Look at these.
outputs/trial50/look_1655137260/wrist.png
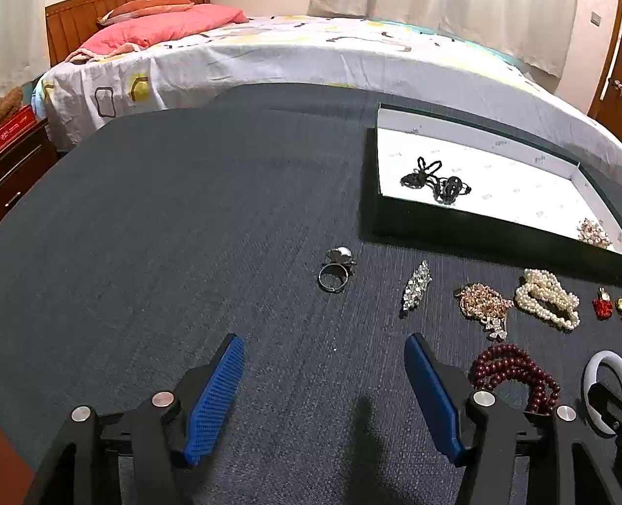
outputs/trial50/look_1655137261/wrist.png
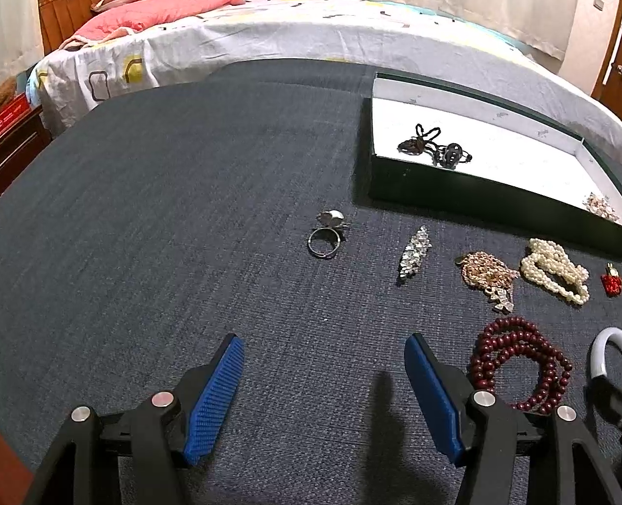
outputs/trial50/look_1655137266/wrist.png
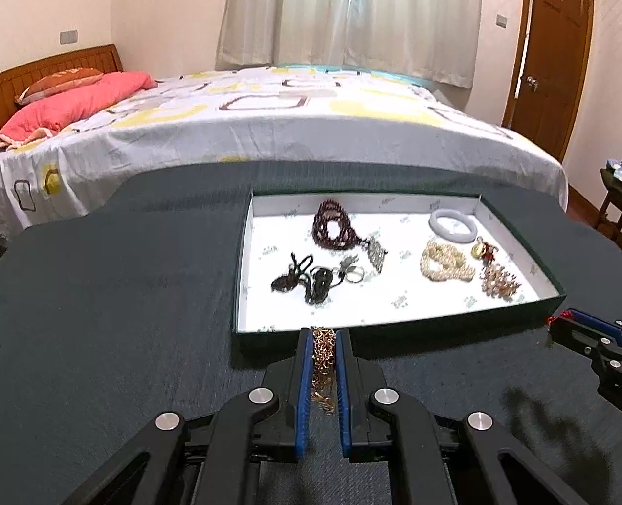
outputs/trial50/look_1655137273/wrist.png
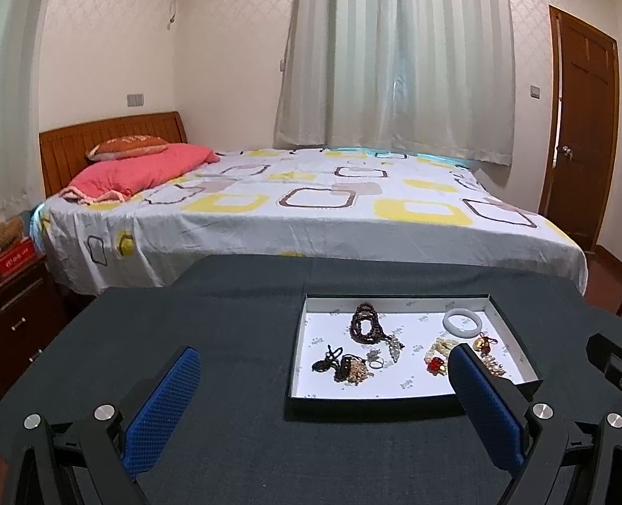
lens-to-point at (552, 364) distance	33 centimetres
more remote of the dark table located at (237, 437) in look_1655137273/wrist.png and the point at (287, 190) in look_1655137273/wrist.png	The point at (287, 190) in look_1655137273/wrist.png
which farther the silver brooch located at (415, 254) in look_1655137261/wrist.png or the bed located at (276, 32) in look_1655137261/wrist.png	The bed
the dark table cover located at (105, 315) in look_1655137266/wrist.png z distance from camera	24 centimetres
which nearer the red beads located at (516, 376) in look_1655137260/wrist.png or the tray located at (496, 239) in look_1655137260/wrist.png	The red beads
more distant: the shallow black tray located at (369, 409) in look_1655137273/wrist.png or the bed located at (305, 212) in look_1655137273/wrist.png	The bed
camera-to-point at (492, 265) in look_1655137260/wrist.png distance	21 centimetres
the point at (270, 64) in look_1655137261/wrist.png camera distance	47 centimetres
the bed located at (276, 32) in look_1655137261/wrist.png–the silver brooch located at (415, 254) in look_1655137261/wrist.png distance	60 centimetres
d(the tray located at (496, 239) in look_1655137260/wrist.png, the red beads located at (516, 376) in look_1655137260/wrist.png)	11 centimetres
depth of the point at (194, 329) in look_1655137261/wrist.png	14 centimetres
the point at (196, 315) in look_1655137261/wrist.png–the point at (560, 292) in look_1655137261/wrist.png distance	23 centimetres
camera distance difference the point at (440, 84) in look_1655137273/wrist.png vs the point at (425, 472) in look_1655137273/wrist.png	138 centimetres
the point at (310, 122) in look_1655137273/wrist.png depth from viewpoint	193 centimetres
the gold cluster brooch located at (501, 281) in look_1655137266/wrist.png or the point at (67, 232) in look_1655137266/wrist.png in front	The gold cluster brooch located at (501, 281) in look_1655137266/wrist.png
